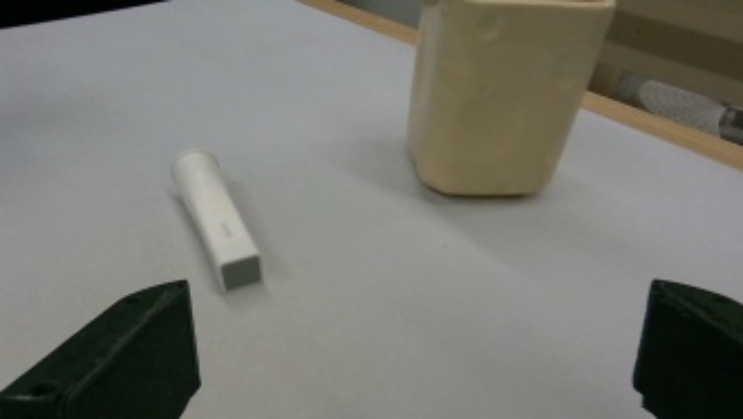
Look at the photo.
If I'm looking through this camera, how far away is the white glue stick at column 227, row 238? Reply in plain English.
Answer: The distance between the lens and the white glue stick at column 227, row 238 is 221 mm.
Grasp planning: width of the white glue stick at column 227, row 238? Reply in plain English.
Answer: The breadth of the white glue stick at column 227, row 238 is about 19 mm.
